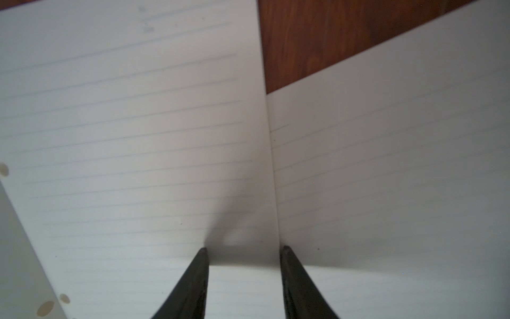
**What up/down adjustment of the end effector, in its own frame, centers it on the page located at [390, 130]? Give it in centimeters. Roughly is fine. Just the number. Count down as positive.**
-6

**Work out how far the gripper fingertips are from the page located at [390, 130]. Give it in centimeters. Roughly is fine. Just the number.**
9

